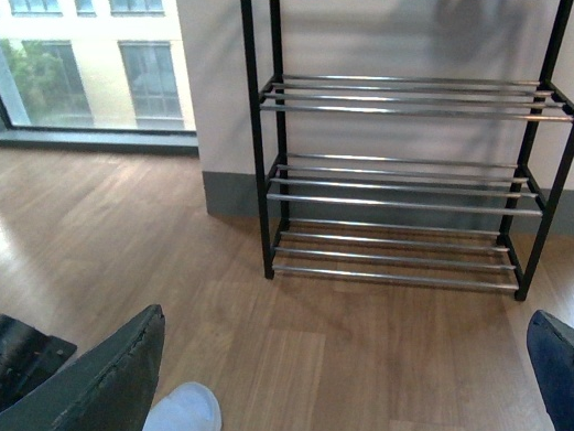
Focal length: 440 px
How much larger is the depth of the spot at pixel x=89, y=262 than that of the spot at pixel x=259, y=103?
=> Looks like 25.4 cm.
Distance of the spot at pixel x=185, y=189 from the lens?
=> It's 123.8 cm away.
The spot at pixel x=119, y=369 is how far from the camera?
=> 7.9 cm or so.
Which is farther away in this picture, the spot at pixel x=197, y=373 or the spot at pixel x=82, y=428?
=> The spot at pixel x=197, y=373 is farther.
Check: the spot at pixel x=80, y=204 nearer than 70 cm to camera? (Y/N)
=> N.
